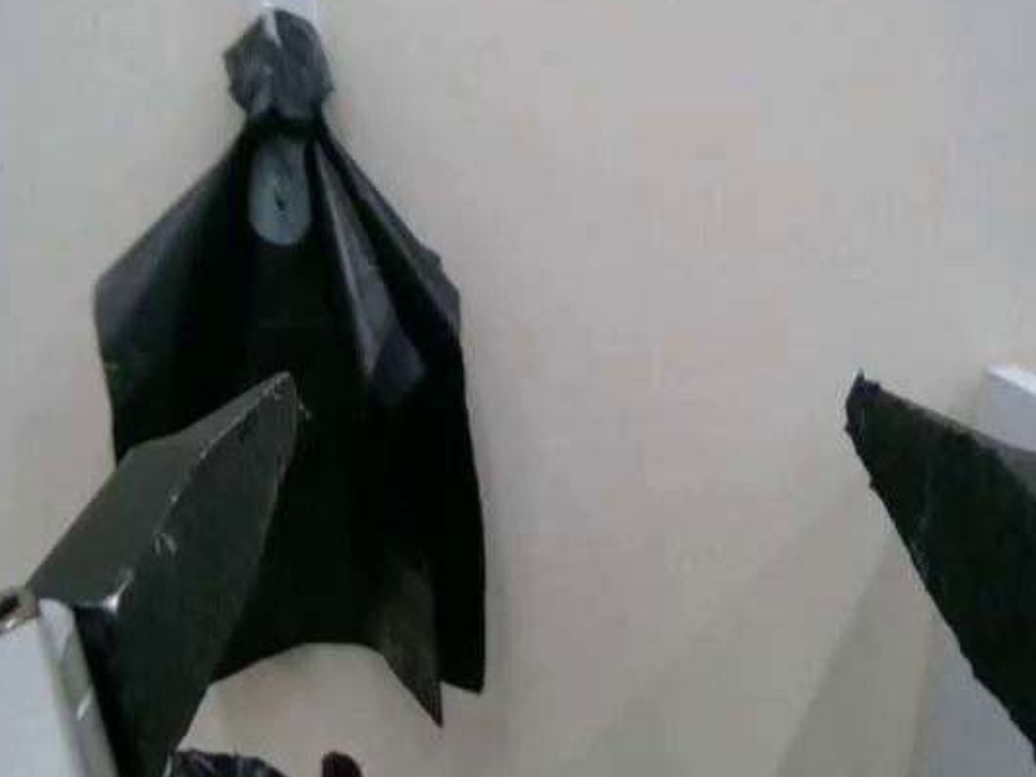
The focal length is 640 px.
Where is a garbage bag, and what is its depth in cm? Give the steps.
Location: (281, 265)
Opposite edges: (109, 393), (461, 356)
Apparent size = sqrt((461 - 109)^2 + (393 - 356)^2) = 354 px
True size: about 25.1 cm
Depth = focal length * true size / apparent size = 640 * 25.1 / 354 = 45.4 cm
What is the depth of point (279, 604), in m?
0.563
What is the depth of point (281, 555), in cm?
54.8
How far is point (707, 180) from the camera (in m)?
0.486
